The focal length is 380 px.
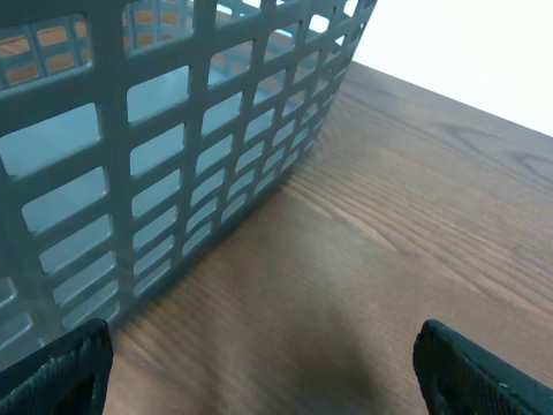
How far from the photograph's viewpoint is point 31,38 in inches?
11.55

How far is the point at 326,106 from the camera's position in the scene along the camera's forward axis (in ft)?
0.946

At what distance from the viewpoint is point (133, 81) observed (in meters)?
0.104

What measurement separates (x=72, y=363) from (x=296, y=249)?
22.7cm

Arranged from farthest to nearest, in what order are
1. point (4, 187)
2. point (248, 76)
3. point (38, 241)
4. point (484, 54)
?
point (484, 54), point (248, 76), point (38, 241), point (4, 187)

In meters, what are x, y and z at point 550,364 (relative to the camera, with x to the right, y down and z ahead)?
(0.191, 0.110, 0.267)

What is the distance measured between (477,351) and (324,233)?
0.240m

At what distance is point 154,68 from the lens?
0.356 feet

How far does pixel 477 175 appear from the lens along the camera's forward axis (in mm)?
419

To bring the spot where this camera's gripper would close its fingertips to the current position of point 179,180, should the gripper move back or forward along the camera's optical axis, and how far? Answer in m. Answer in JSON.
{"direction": "forward", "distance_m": 0.076}

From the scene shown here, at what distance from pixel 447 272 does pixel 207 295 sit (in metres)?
0.195

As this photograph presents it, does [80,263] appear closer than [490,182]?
Yes

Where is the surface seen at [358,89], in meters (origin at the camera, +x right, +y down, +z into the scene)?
(0.113, -0.162, 0.519)

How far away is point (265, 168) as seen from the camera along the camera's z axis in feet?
0.828

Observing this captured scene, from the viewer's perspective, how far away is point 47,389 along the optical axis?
0.231 ft

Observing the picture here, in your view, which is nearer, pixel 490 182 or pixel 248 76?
pixel 248 76

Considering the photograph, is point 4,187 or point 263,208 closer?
point 4,187

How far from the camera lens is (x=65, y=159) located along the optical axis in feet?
0.329

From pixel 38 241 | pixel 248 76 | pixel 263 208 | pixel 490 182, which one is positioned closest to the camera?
pixel 38 241

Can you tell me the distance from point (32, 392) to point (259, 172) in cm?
19.1

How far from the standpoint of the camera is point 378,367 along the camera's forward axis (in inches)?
9.53

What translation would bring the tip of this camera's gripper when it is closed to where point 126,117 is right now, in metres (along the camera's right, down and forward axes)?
(-0.040, -0.061, 0.014)

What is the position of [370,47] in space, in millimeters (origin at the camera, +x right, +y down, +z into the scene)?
(143, -243, 575)

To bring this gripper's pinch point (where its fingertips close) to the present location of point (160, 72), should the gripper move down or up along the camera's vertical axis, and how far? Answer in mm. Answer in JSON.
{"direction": "up", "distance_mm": 75}

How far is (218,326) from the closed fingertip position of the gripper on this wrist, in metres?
0.155

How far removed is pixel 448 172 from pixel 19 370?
0.426 meters

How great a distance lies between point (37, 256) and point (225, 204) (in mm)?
124
